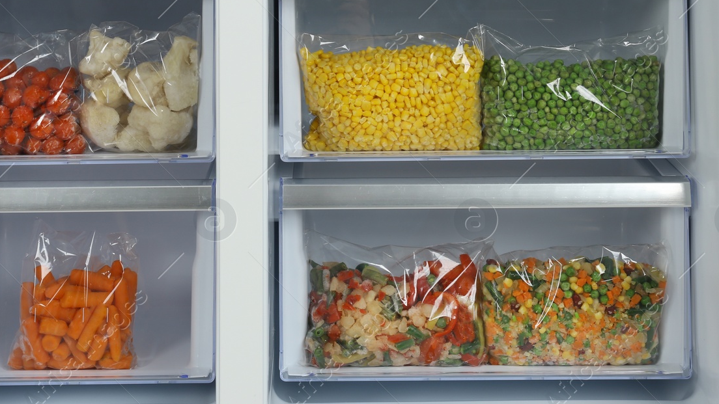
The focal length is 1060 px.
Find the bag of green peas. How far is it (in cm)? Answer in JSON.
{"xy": [571, 93], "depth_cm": 104.6}
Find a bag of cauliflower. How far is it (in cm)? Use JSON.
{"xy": [140, 86], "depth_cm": 104.9}
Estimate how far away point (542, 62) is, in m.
1.053
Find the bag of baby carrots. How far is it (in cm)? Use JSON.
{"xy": [77, 302], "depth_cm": 105.8}
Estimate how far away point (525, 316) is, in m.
1.057
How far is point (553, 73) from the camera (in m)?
1.047
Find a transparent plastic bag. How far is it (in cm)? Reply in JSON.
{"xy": [574, 305], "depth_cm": 105.7}
